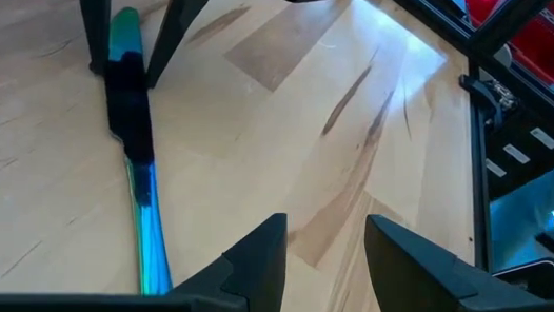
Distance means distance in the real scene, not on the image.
The estimated distance from the spot at pixel 302,222 to the spot at pixel 105,266 is 99 mm.
The spot at pixel 87,188 has a depth from the camera of 148 mm.
Comparing how far the spot at pixel 71,115 and the spot at pixel 105,266 are from the camera, the farther is the spot at pixel 71,115.
From the viewpoint of this photo, the spot at pixel 415,155 is 286 mm away.
From the viewpoint of this photo, the spot at pixel 88,236 is 137 mm away.
The straight-line distance between the spot at pixel 415,155 and the spot at pixel 71,115 is 248 mm.
From where the picture was taken, the spot at pixel 302,222 is about 189 mm away.
Along the camera's viewing axis, the spot at pixel 93,113 is 172 mm out.
